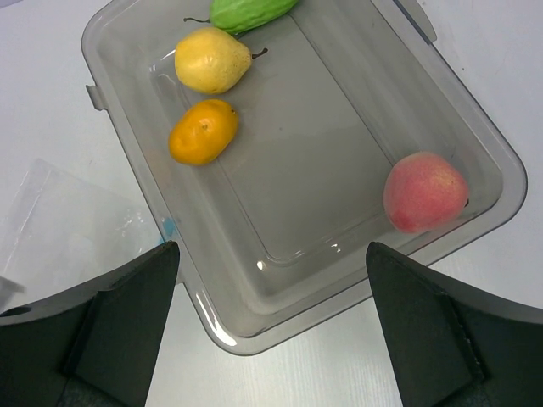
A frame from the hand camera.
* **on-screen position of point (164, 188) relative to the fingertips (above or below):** above
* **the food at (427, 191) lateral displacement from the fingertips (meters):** right by 0.14
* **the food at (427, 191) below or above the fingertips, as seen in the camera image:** above
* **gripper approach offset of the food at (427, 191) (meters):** 0.11
